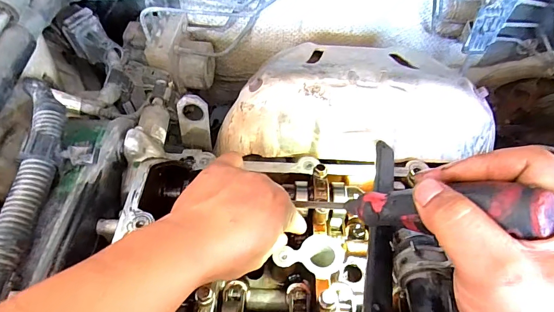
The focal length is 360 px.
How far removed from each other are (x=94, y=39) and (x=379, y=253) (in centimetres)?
37.1

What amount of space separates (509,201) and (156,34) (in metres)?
0.440

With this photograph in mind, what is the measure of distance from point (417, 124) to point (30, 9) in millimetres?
387

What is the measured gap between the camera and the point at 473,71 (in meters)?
0.661

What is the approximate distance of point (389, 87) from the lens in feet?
1.206

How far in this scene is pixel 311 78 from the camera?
14.18 inches

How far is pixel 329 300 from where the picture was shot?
0.889 ft

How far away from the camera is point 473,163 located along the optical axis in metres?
0.193

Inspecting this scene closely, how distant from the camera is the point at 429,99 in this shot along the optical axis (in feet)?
1.179

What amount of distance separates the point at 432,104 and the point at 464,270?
232 mm

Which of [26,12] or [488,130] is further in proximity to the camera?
[488,130]

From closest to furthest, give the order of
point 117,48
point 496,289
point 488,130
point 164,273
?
point 496,289, point 164,273, point 488,130, point 117,48

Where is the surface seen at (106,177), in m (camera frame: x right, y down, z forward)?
(-0.137, 0.017, 0.289)

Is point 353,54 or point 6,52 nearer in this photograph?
point 6,52

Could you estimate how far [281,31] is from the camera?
1.702ft

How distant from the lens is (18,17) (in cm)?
32.1

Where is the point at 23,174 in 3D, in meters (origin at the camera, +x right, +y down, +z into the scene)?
(-0.173, 0.012, 0.246)

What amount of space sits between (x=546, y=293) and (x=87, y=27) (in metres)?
0.454

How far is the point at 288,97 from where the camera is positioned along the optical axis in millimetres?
354

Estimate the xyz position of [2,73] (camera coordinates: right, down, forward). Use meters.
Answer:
(-0.227, -0.069, 0.300)

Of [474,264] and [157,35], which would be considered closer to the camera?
[474,264]

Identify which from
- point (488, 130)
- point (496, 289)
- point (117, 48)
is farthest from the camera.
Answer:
point (117, 48)
